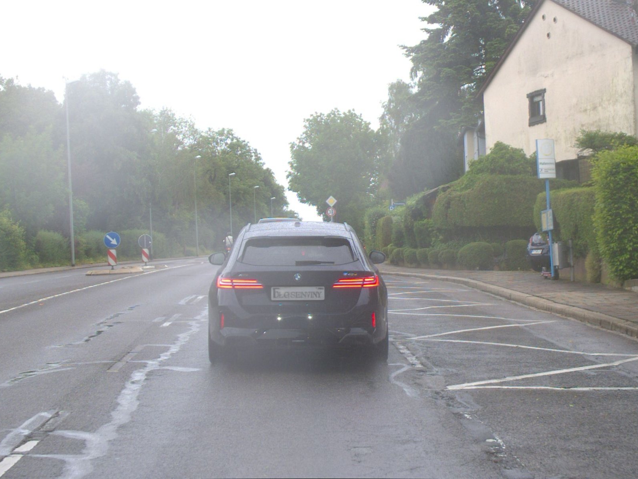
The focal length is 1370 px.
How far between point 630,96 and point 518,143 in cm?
715

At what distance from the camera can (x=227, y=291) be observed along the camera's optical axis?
13197 mm

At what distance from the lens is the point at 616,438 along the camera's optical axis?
9260 mm

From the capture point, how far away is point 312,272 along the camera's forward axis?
13.1 meters

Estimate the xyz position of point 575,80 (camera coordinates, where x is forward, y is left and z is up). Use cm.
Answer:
(4781, -895, 552)

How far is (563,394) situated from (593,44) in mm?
36826

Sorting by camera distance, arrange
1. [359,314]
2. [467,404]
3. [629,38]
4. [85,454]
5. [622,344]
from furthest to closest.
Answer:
1. [629,38]
2. [622,344]
3. [359,314]
4. [467,404]
5. [85,454]

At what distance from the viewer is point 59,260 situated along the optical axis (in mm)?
76068

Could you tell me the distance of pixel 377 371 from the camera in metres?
13.3

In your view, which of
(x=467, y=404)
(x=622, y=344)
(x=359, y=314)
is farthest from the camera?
(x=622, y=344)

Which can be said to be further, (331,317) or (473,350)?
(473,350)

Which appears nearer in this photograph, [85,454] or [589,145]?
[85,454]

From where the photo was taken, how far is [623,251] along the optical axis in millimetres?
26592

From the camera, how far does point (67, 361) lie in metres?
15.3

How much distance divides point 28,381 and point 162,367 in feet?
4.38

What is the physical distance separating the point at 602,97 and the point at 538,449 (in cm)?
3881

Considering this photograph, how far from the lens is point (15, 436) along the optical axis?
31.3 ft

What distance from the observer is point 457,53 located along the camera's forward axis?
61.0 m

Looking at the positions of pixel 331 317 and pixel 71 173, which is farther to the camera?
pixel 71 173

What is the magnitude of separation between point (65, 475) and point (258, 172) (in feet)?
18.0

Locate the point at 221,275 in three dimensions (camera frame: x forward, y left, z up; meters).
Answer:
(13.23, 0.94, -0.34)

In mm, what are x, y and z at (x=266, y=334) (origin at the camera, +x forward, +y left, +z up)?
(12959, 503, -891)

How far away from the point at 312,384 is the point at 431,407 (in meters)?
2.36
